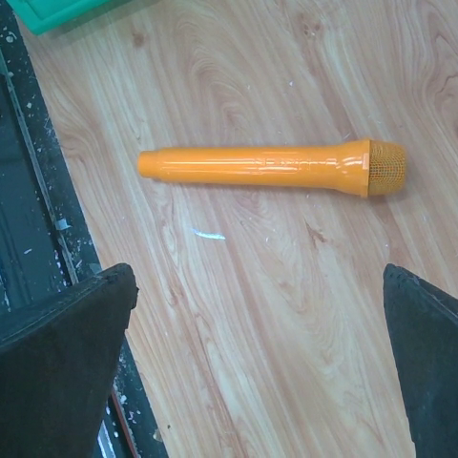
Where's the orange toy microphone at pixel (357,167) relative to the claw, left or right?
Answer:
right
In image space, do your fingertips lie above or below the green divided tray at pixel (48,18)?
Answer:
below
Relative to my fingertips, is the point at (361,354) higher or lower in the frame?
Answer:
lower
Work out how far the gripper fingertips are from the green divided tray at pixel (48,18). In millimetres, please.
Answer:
381
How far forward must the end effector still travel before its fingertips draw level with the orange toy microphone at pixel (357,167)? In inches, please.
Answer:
6
